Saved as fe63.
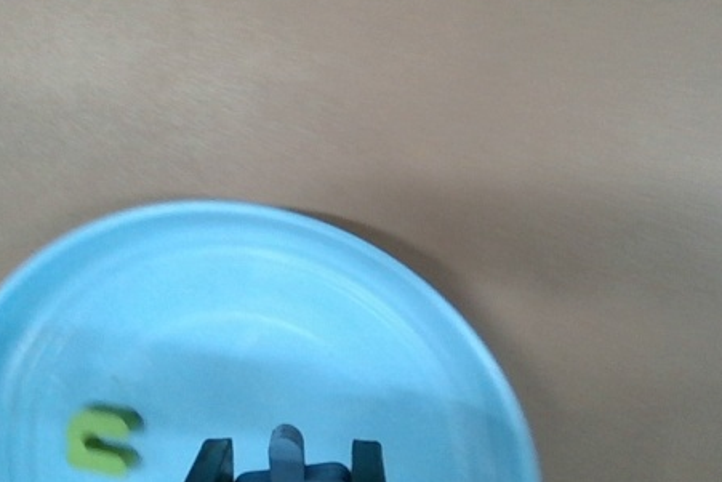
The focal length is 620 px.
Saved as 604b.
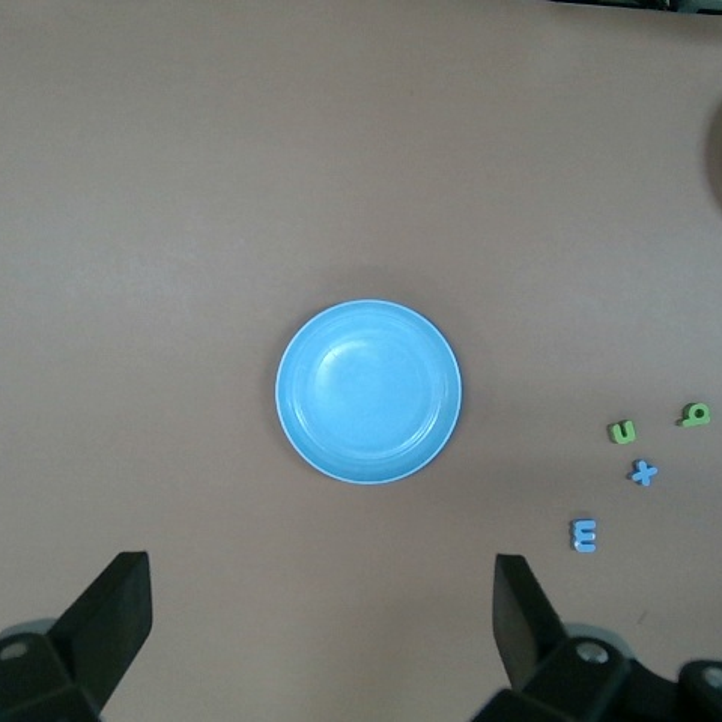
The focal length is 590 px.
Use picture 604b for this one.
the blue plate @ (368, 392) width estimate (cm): 20.2
